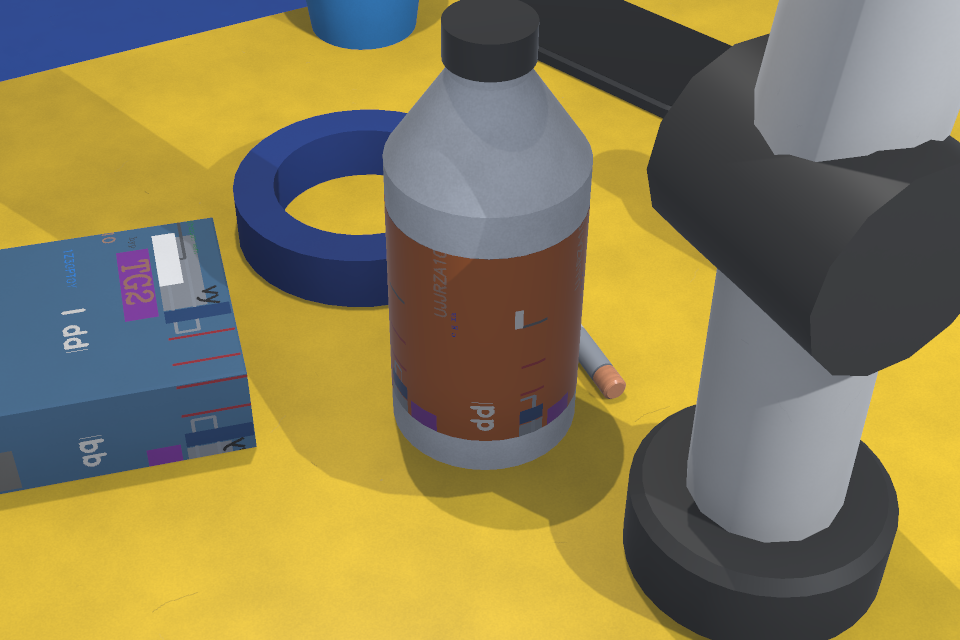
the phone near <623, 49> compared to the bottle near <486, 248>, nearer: The bottle
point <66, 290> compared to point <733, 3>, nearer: Point <66, 290>
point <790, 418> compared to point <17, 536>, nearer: Point <790, 418>
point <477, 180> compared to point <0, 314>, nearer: Point <477, 180>
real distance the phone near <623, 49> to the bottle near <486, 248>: 0.305 m
